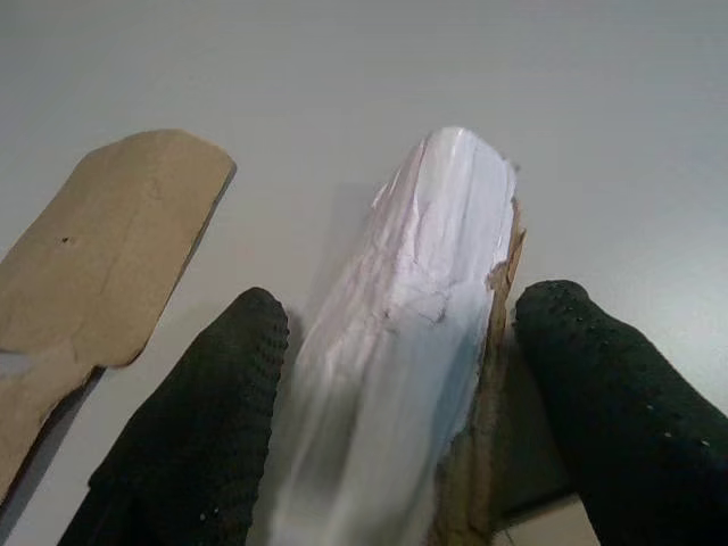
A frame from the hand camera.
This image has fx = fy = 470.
- Work out which of the point at x=362, y=332 and the point at x=366, y=208 is closer to the camera.
- the point at x=362, y=332
- Depth-wise, the point at x=423, y=143 or the point seen at x=421, y=297: which comes first?
- the point seen at x=421, y=297
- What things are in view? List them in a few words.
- Brown flat piece, crumpled white item, two dark gripper fingers, pale surface
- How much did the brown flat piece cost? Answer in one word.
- Unknown
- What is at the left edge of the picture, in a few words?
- A flat brown cardboard-like piece
